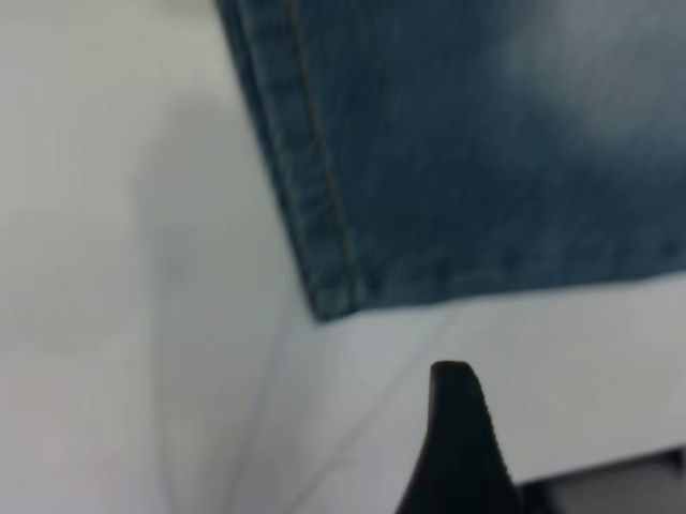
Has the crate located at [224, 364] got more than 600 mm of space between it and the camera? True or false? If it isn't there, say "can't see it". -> can't see it
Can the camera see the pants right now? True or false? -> true
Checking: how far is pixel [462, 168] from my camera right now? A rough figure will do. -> 265 mm, roughly.
